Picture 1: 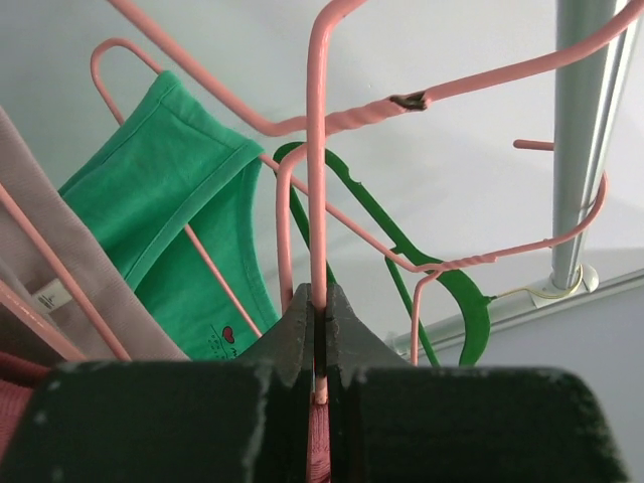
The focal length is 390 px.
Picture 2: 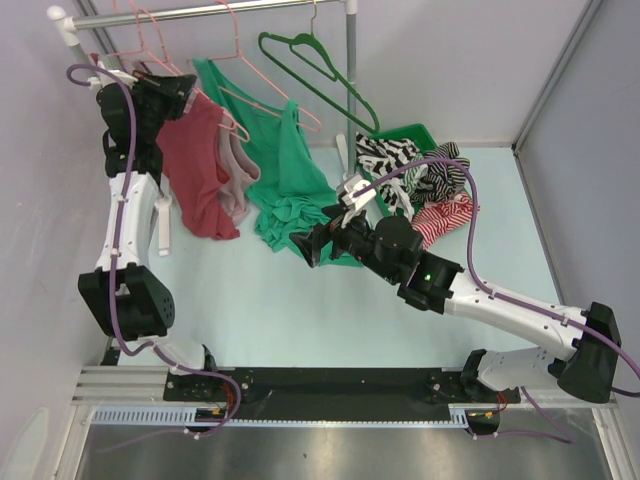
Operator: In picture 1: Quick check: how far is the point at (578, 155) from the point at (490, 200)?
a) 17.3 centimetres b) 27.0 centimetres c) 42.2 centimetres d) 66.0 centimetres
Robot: c)
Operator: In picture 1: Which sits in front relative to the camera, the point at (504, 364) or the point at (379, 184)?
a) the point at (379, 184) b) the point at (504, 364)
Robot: a)
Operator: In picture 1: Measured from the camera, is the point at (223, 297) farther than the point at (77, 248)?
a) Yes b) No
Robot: a)
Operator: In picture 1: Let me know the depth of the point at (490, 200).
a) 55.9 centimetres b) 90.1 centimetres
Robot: a)
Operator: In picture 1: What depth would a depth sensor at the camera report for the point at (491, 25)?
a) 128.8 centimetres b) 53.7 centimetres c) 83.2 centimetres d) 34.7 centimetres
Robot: d)
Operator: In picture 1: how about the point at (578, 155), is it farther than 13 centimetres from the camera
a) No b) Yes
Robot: b)
